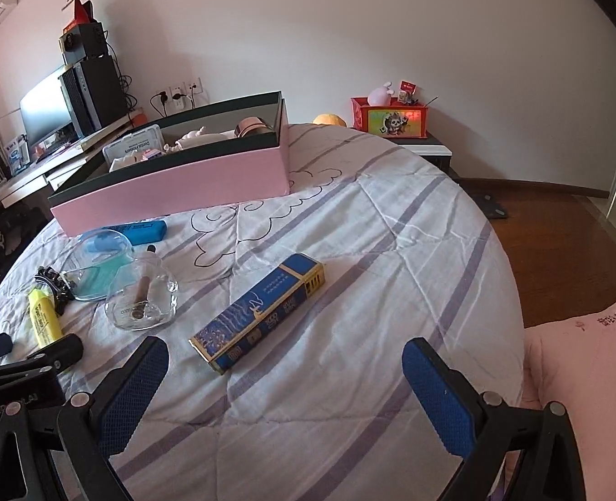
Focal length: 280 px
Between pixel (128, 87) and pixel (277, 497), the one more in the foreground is pixel (277, 497).
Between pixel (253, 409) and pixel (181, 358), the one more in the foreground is pixel (253, 409).
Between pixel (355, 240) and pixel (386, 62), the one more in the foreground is pixel (355, 240).
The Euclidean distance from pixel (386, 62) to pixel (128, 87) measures 133.8 cm.
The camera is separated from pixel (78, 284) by 17.7 cm.
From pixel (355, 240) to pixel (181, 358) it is 12.8 cm.
